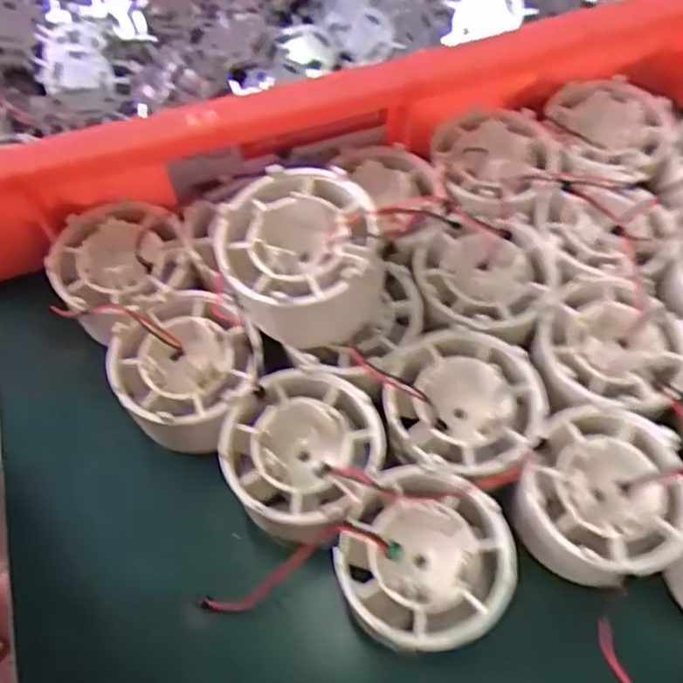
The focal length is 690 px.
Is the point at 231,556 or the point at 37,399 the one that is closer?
the point at 231,556

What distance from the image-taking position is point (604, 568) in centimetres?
20.4

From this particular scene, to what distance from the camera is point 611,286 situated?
25.4 cm

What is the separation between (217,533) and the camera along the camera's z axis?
247mm

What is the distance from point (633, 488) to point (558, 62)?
16.8 cm

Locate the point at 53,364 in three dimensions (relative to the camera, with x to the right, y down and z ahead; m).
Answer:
(-0.119, 0.010, 0.286)

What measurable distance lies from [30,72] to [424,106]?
207 millimetres

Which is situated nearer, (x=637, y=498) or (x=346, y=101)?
(x=637, y=498)

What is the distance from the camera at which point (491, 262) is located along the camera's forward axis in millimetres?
272

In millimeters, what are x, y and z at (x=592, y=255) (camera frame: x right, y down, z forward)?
(95, -33, 262)

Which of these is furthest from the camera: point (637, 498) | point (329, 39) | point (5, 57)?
point (329, 39)

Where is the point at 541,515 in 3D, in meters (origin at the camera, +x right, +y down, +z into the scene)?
(0.061, 0.054, 0.213)

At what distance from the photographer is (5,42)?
1.127ft

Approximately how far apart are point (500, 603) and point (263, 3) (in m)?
0.315

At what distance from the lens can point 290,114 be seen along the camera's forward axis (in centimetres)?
25.8

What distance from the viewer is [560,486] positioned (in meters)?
0.221

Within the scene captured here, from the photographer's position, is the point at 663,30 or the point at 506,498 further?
the point at 663,30

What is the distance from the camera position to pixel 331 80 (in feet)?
0.823

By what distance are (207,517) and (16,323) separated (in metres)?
0.123

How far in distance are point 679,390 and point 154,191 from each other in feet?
0.682

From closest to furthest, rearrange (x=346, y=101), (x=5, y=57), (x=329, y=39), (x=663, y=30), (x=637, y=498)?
(x=637, y=498) → (x=346, y=101) → (x=663, y=30) → (x=5, y=57) → (x=329, y=39)

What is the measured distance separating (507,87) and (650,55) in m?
0.068

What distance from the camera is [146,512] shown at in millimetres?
250
